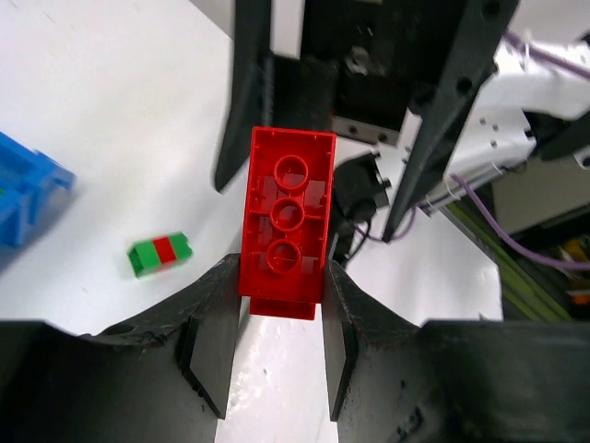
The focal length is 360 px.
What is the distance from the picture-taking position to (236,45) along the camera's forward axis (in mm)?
193

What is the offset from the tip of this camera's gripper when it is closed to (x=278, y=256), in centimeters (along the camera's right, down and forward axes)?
(0.0, -0.5, -1.1)

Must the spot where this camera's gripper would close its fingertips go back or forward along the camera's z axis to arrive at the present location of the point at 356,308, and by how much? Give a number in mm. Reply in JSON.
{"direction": "back", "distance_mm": 59}

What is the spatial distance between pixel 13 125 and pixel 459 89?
44.8cm

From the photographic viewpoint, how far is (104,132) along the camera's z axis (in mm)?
454

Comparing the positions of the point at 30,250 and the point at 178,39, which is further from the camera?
the point at 178,39

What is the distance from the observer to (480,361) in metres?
0.03

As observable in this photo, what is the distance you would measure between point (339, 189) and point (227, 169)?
35.0 cm

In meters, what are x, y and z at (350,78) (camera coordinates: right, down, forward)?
(0.035, -0.091, 0.224)

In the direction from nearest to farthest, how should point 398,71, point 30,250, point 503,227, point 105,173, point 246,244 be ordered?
1. point 246,244
2. point 398,71
3. point 30,250
4. point 105,173
5. point 503,227

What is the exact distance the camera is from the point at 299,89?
225 millimetres

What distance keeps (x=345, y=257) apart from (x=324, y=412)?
238 mm

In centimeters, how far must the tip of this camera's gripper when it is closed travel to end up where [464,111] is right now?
12.1

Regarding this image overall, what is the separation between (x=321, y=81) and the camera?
0.712ft

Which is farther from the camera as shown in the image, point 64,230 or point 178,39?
point 178,39

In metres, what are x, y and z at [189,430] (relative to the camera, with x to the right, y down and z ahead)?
(-0.023, 0.045, 0.079)

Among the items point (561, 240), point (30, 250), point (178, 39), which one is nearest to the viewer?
point (30, 250)

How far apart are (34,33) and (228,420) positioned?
1.726 feet

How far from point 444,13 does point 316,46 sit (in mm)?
74

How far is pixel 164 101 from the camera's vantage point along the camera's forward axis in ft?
1.75

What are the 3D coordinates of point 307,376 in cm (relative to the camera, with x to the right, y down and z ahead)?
(1.6, 19.9, 47.5)

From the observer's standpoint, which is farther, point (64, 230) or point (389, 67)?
point (64, 230)

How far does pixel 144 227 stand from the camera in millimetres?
432

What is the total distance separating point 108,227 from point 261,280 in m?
0.33

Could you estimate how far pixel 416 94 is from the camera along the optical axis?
21.2cm

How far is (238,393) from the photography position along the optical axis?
40.8 centimetres

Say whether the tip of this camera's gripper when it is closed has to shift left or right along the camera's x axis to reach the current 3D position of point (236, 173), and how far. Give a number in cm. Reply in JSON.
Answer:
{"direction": "left", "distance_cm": 2.6}
